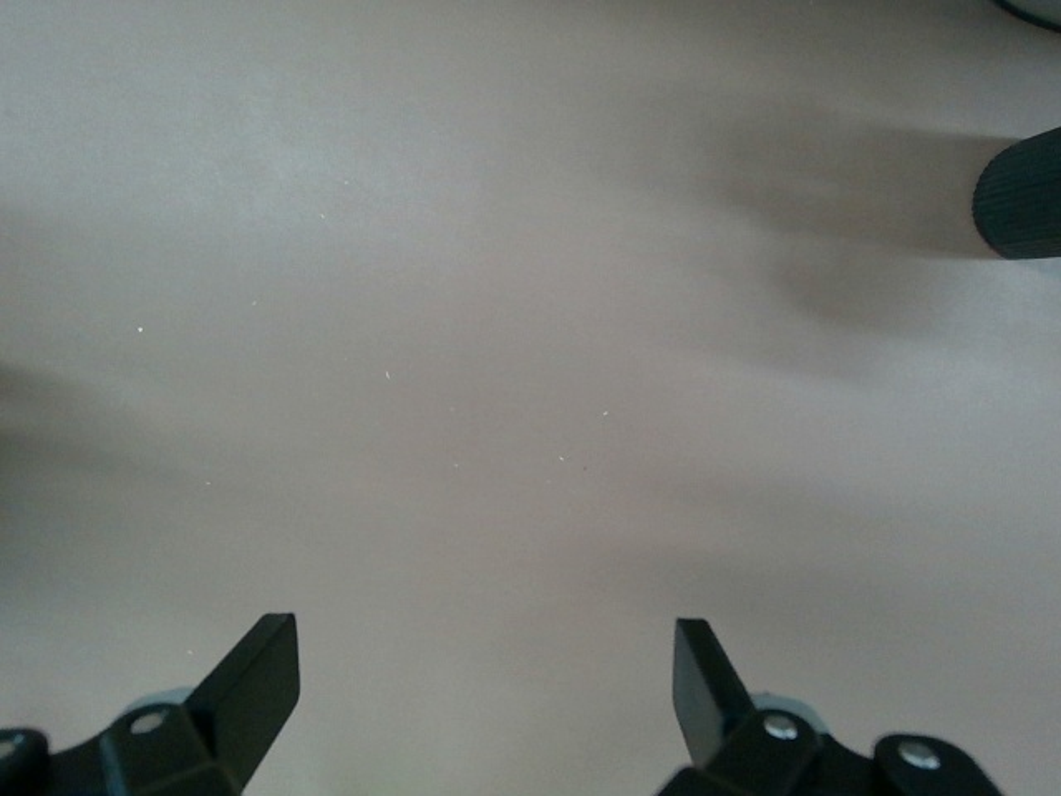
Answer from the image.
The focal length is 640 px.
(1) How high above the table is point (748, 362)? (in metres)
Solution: 0.000
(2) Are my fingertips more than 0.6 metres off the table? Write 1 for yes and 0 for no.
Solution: 0
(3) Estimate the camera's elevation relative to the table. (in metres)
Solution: 0.551
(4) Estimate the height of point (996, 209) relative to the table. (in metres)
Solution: 0.036
